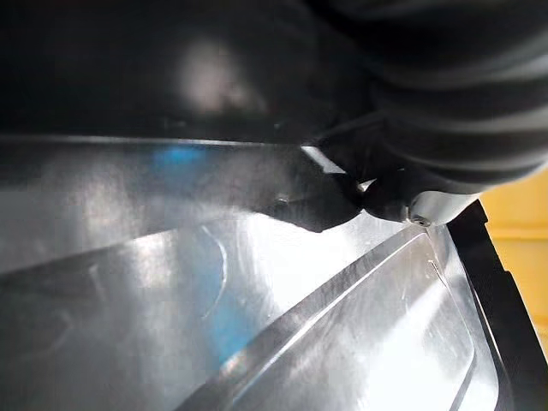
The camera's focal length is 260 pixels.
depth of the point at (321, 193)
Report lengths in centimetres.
About 9.8 centimetres from the camera.
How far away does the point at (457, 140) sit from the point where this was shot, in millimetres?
Maybe 54 millimetres.
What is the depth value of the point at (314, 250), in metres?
Depth: 0.090 metres.
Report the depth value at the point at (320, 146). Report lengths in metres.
Approximately 0.099 metres.
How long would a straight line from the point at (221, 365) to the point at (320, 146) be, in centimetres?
It comes to 7.8 centimetres.
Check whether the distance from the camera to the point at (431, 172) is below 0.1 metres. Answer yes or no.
yes
